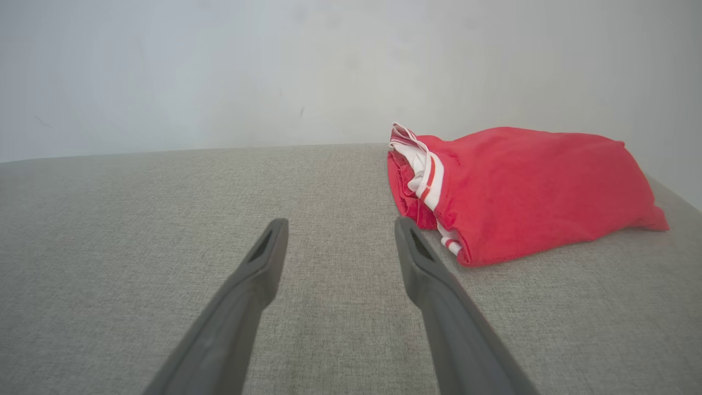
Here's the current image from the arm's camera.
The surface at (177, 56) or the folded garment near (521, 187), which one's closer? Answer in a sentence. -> Looking at the folded garment near (521, 187) and the surface at (177, 56), what sits nearer the lens is the folded garment near (521, 187).
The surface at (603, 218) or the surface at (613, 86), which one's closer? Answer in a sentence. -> Looking at the surface at (613, 86) and the surface at (603, 218), what sits nearer the lens is the surface at (603, 218).
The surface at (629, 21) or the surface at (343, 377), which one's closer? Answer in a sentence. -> Looking at the surface at (343, 377) and the surface at (629, 21), what sits nearer the lens is the surface at (343, 377).
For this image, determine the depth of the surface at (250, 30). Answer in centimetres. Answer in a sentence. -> As far as I can tell, the surface at (250, 30) is 41.2 cm from the camera.
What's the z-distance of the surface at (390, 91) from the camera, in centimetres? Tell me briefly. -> The surface at (390, 91) sits 45.2 cm from the camera.
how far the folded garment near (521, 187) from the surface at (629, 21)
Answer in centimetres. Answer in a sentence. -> A string stretched from the folded garment near (521, 187) to the surface at (629, 21) would measure 41.1 cm.
